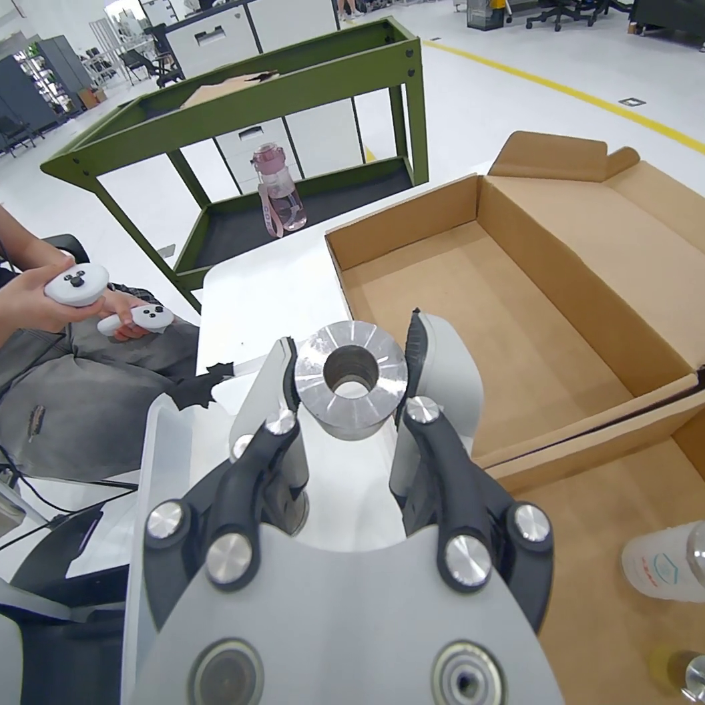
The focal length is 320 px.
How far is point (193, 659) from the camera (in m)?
0.044
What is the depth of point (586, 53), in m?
2.248
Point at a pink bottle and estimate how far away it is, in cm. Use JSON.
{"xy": [278, 189], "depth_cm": 80.3}
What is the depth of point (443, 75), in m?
2.513
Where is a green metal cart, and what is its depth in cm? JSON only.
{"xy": [414, 107], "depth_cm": 52.2}
